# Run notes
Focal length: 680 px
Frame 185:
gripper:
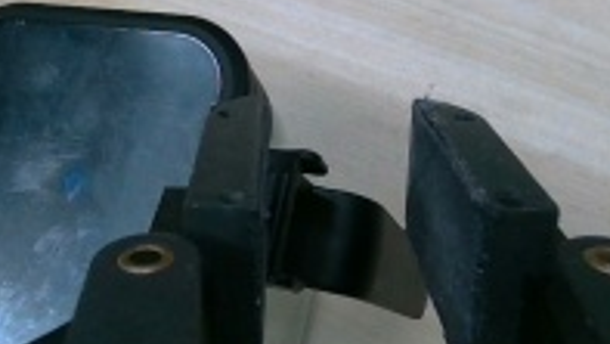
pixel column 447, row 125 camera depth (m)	0.095
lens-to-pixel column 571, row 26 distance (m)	0.203
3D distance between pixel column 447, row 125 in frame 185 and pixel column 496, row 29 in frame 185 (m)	0.126
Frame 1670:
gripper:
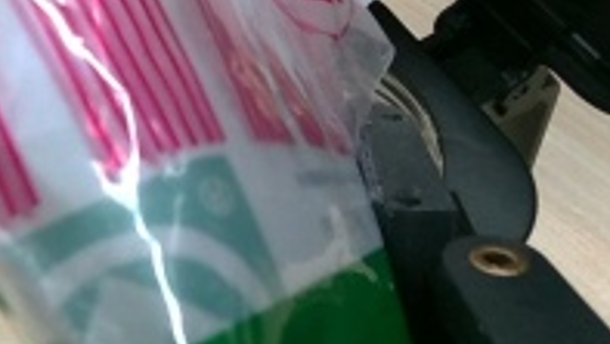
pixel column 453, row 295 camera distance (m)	0.070
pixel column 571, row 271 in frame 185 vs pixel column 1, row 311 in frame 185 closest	pixel column 571, row 271 in frame 185
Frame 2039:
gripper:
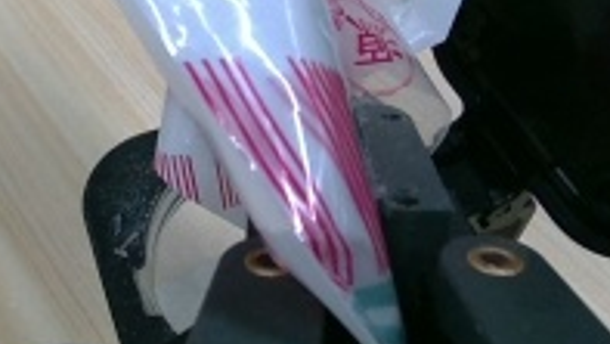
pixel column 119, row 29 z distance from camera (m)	0.281
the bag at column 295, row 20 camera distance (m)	0.072
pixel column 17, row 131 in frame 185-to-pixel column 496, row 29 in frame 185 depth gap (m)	0.073
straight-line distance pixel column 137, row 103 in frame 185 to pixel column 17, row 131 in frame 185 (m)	0.026
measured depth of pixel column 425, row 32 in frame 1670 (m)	0.242
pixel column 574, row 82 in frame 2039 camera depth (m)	0.126
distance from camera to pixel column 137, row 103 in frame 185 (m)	0.132
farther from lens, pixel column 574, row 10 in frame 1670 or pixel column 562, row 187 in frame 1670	pixel column 562, row 187 in frame 1670
